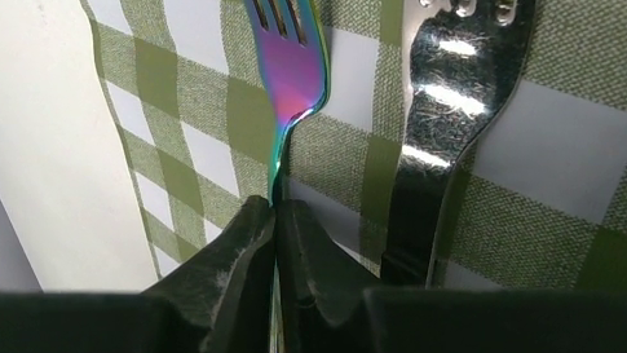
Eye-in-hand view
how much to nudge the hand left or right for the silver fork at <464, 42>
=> Maybe 3.5 cm right.
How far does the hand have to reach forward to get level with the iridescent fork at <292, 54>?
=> 1.3 cm along the approach axis.
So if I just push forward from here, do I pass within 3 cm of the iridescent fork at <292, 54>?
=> No.
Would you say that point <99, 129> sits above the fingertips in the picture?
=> Yes.
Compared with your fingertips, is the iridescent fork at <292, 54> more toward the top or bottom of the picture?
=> The iridescent fork at <292, 54> is nearer the top of the picture than the fingertips.
